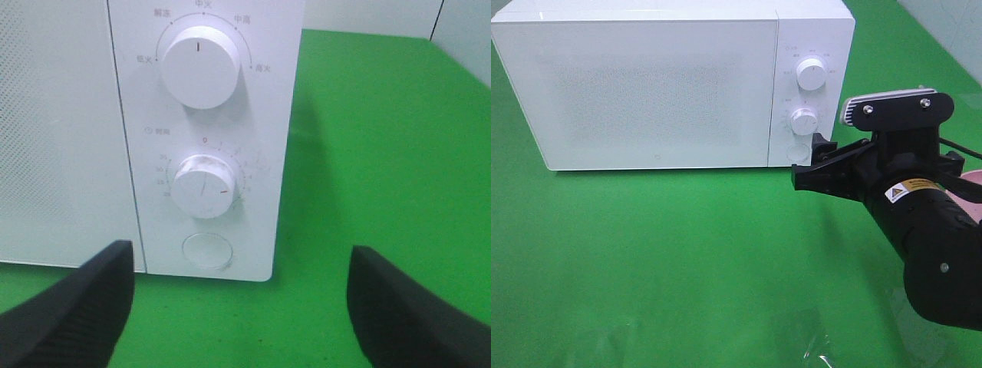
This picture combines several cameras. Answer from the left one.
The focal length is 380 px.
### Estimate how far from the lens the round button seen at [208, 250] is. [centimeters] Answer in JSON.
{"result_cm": 26.3}

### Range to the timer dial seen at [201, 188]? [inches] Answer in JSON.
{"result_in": 8.6}

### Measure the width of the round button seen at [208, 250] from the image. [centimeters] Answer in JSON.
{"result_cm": 3.5}

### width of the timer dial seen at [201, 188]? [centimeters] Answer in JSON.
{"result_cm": 3.5}

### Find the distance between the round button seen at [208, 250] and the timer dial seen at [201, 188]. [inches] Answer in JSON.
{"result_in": 2.5}

